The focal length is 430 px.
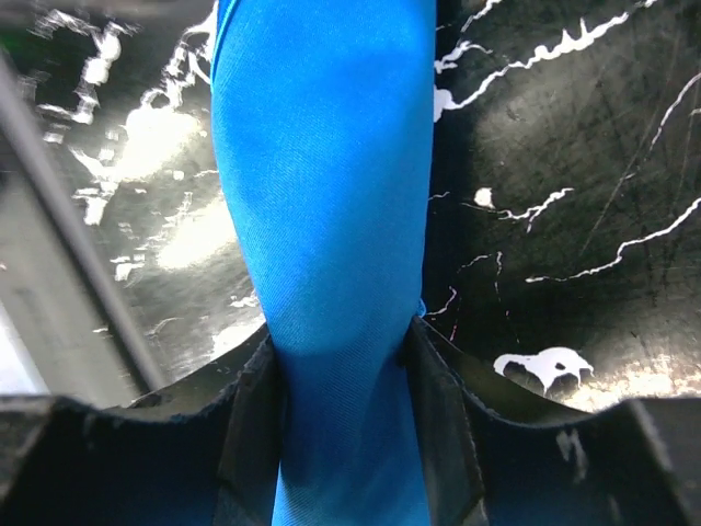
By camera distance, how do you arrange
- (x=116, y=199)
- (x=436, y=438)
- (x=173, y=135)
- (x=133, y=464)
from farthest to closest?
1. (x=116, y=199)
2. (x=173, y=135)
3. (x=436, y=438)
4. (x=133, y=464)

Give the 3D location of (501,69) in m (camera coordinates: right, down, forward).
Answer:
(0.040, -0.054, 0.115)

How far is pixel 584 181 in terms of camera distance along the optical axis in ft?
0.37

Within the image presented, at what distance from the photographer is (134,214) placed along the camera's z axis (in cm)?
21.2

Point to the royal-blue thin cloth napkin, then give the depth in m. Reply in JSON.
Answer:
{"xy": [323, 219], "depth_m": 0.104}

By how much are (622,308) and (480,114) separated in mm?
67

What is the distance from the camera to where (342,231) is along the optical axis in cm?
10.5

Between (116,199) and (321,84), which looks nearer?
(321,84)

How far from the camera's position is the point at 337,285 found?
0.11 meters

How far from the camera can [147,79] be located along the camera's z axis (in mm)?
181

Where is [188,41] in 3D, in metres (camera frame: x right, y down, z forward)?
(-0.064, -0.087, 0.164)

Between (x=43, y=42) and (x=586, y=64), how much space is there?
240 millimetres

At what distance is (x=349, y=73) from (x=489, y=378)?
0.07 metres

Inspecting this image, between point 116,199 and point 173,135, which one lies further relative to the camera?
point 116,199

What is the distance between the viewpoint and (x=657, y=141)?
0.339 feet

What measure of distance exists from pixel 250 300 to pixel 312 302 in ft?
0.29

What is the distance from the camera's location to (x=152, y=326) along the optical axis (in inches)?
9.15

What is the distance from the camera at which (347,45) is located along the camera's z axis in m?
0.10
